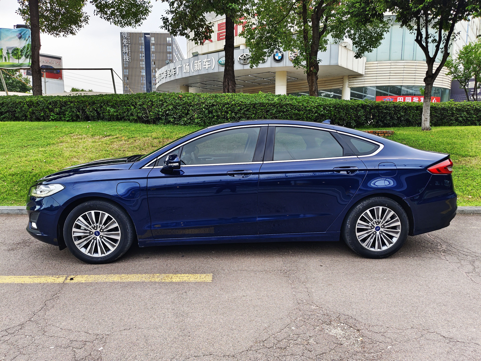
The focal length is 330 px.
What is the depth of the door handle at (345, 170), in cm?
333.8
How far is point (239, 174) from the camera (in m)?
3.260
